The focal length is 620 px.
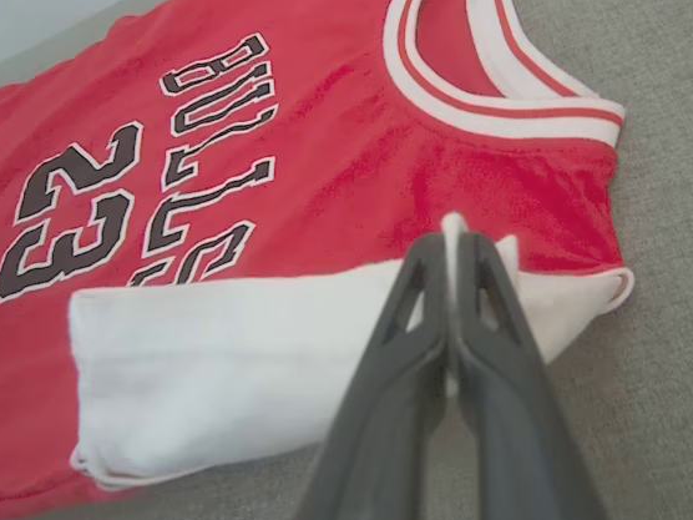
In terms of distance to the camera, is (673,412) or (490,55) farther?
(490,55)

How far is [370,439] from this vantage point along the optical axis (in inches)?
2.74

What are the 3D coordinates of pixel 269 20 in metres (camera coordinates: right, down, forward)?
(-0.039, -0.121, 0.312)

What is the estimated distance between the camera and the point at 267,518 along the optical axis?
0.209 metres

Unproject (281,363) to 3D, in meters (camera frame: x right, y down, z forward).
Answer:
(-0.013, 0.022, 0.138)

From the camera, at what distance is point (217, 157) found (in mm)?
279

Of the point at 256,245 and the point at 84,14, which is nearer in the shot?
the point at 256,245

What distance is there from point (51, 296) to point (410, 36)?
0.187 meters

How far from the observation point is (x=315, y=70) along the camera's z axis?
0.893 ft

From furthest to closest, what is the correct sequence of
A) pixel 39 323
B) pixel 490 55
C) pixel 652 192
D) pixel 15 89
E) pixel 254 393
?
pixel 15 89
pixel 39 323
pixel 490 55
pixel 652 192
pixel 254 393

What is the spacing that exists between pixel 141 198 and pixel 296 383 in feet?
0.599

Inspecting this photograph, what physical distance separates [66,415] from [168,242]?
0.234 ft

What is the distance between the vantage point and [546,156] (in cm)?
19.4

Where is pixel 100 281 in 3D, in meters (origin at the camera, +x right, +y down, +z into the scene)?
(-0.100, 0.008, 0.279)

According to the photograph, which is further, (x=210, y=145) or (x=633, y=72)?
(x=210, y=145)

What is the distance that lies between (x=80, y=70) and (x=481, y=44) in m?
0.251

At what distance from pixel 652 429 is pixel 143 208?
22.3cm

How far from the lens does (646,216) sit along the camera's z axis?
0.585 feet

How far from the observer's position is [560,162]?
19.1 centimetres

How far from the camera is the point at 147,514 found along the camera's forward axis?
0.232 meters

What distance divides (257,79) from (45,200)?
123mm

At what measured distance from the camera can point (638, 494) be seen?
156 mm

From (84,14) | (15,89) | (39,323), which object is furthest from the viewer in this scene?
(84,14)
